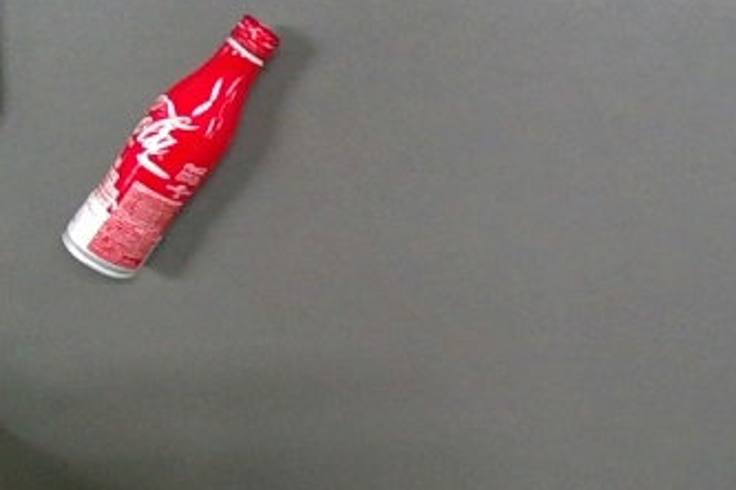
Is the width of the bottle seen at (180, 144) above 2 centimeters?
yes
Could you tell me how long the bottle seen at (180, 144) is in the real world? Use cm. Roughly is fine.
about 19 centimeters
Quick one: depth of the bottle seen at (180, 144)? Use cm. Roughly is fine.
about 52 centimeters
